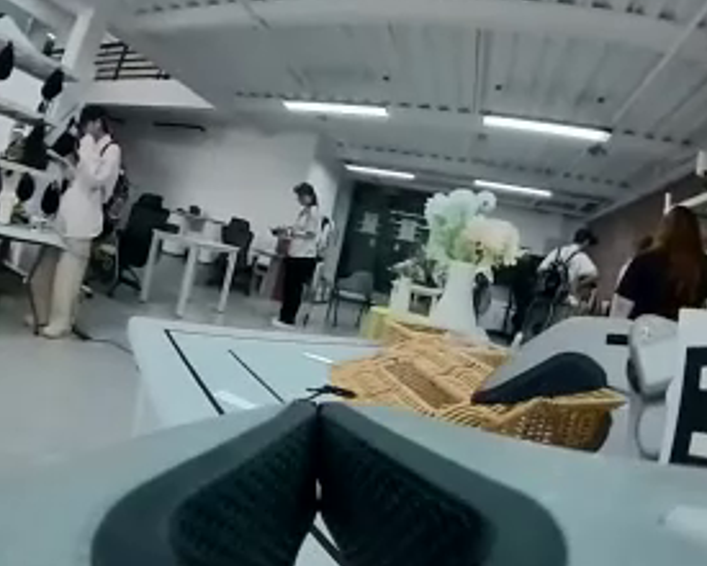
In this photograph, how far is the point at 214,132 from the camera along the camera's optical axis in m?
4.675

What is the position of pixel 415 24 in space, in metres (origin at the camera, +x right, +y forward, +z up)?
(0.539, 2.703, 2.062)

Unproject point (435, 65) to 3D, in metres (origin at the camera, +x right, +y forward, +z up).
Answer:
(0.822, 3.311, 2.038)

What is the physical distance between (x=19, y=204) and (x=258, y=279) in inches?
129.43

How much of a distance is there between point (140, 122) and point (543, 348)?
596.1 cm

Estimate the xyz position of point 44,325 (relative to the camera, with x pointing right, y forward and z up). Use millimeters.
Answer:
(-1968, 2108, -348)

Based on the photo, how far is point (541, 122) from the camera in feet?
11.151

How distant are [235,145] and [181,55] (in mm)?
1326

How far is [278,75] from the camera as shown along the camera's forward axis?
13.478 feet

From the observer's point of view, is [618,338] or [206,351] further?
[206,351]

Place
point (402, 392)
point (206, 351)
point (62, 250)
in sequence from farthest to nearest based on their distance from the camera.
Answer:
point (62, 250) > point (206, 351) > point (402, 392)

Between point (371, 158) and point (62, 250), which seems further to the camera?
point (371, 158)

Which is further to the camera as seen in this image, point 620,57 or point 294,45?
point 294,45

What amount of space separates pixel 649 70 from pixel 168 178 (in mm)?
5542

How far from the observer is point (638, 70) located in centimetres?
254.8

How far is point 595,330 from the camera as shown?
0.211m

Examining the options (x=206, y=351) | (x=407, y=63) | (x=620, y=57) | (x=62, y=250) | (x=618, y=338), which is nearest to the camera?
(x=618, y=338)

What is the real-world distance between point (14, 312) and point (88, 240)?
908 millimetres

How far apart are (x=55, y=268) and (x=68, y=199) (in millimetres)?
455

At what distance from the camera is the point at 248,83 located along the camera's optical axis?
14.094 feet

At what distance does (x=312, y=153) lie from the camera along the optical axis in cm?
451.4

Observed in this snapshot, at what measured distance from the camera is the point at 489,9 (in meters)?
2.229

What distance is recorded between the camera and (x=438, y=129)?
4526 mm
